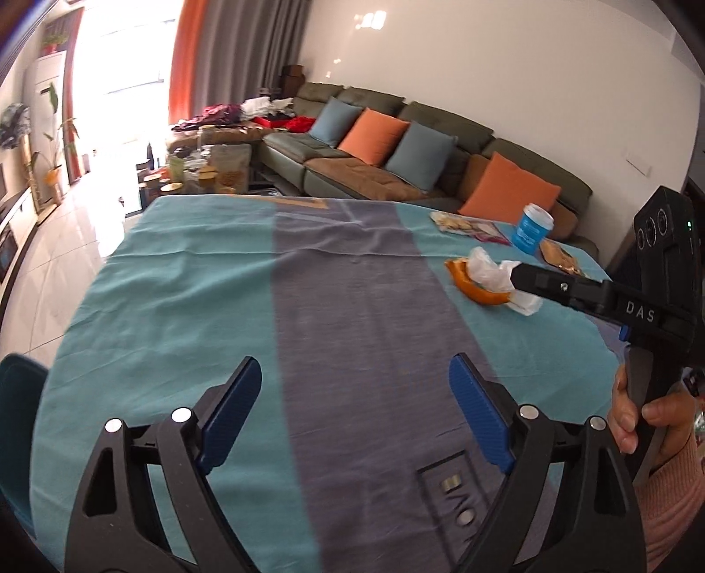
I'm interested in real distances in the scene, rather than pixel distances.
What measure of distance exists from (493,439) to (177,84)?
12.600 feet

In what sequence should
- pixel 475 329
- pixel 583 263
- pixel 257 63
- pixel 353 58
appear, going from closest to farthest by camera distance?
pixel 475 329
pixel 583 263
pixel 353 58
pixel 257 63

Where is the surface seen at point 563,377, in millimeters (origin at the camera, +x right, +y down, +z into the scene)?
(217, 97, 211)

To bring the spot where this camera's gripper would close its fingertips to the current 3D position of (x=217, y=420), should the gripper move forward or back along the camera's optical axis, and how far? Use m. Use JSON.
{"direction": "back", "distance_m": 0.062}

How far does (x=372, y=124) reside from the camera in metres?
1.681

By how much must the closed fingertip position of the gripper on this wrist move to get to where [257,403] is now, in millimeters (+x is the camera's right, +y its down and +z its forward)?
(-60, 38, 16)

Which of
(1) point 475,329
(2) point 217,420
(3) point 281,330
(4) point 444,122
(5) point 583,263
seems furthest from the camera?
(4) point 444,122

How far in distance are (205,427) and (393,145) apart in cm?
189.3

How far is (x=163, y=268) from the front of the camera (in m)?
0.204

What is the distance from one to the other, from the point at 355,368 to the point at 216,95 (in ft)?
12.590

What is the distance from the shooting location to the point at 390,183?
146.7 centimetres

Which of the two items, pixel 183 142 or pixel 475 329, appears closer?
pixel 475 329

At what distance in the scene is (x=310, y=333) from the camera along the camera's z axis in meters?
0.197

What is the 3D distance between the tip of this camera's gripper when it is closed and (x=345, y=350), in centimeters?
6.4

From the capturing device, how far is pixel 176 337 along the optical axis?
16.2 centimetres

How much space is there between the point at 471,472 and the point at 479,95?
209.8 cm

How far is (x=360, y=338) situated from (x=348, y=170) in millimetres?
1479

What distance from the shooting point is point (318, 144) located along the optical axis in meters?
1.871

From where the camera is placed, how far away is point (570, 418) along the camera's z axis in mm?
174

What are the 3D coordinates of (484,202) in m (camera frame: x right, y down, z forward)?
(0.674, -0.435, 1.276)

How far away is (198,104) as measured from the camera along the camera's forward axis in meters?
2.419

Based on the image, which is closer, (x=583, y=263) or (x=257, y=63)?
(x=583, y=263)

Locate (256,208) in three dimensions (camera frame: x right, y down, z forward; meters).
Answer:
(-0.125, -0.096, 0.316)

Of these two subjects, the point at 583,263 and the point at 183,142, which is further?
the point at 183,142

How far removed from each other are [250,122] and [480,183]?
2.253 meters

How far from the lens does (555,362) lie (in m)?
0.226

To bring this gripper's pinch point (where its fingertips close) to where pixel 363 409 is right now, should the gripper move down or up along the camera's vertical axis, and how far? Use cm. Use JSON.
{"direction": "down", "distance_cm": 4.5}
